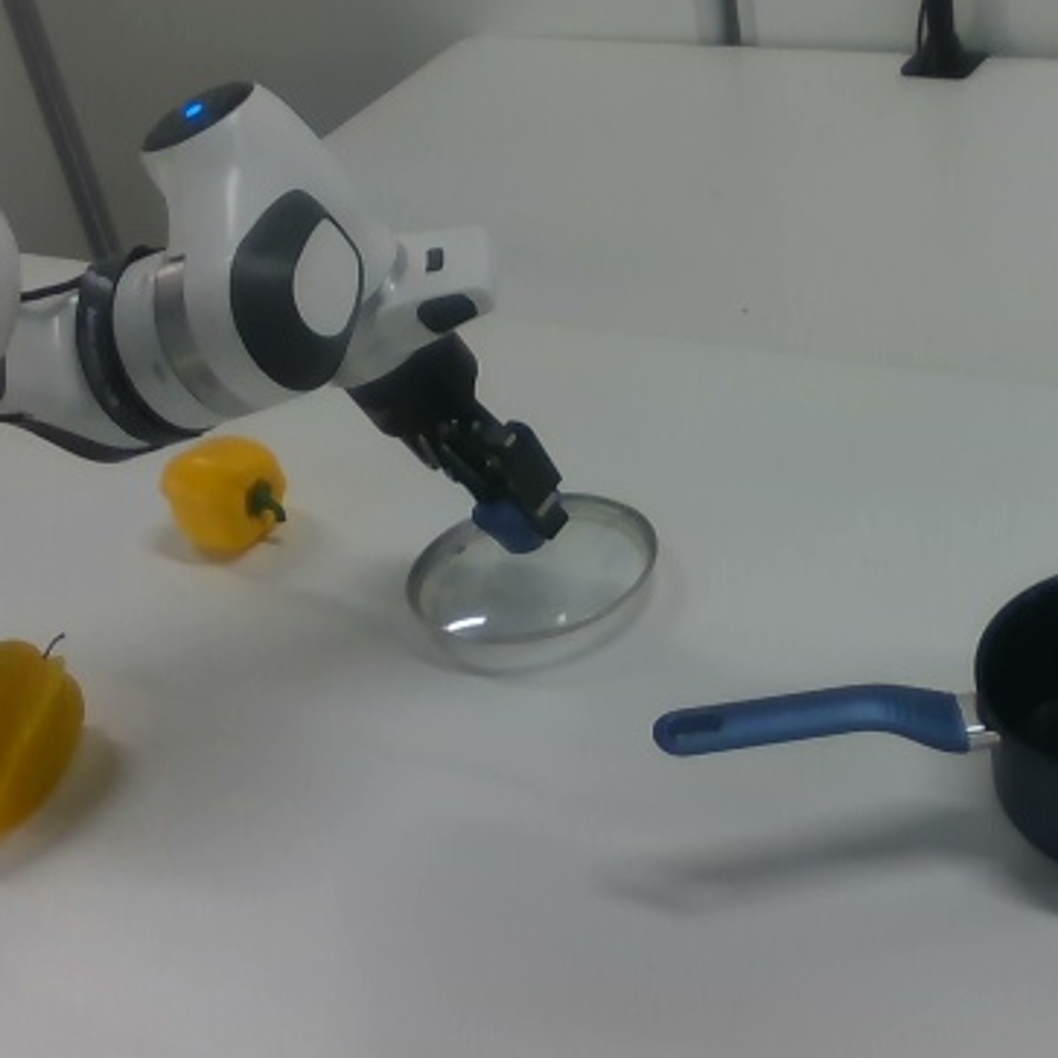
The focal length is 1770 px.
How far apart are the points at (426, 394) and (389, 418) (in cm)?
2.9
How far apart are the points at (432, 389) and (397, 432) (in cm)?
3.9
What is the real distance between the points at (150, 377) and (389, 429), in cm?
19.0
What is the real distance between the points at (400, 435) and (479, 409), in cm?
5.0
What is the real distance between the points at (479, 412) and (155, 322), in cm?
23.3
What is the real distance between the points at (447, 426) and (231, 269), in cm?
22.5
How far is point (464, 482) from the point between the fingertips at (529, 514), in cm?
4.7
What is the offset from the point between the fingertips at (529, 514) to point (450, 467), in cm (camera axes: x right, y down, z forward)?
-4.9, -3.1, -2.2
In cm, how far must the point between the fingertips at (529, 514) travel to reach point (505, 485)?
6.9
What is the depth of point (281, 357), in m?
0.900
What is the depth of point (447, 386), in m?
1.058
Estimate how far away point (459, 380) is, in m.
1.065
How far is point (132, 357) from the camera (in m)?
0.908
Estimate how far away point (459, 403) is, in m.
1.067
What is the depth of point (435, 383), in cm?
105.3
